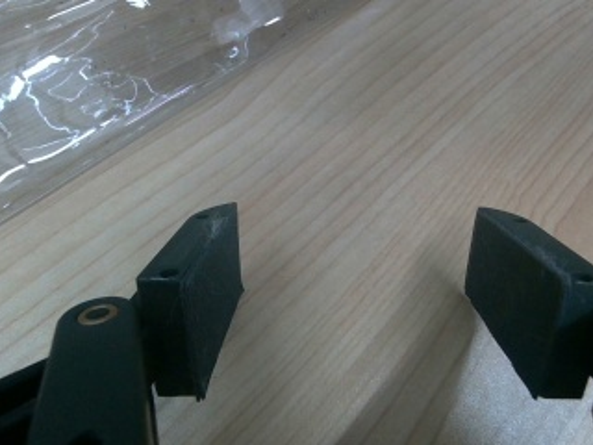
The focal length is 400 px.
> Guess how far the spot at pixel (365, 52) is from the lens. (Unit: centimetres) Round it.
15 centimetres
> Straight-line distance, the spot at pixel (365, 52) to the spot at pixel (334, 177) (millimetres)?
60 millimetres
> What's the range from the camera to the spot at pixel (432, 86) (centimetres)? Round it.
14 centimetres
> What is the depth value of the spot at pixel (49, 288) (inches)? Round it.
4 inches
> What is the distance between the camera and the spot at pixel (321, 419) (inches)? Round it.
4 inches
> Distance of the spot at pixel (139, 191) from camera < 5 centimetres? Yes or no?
no
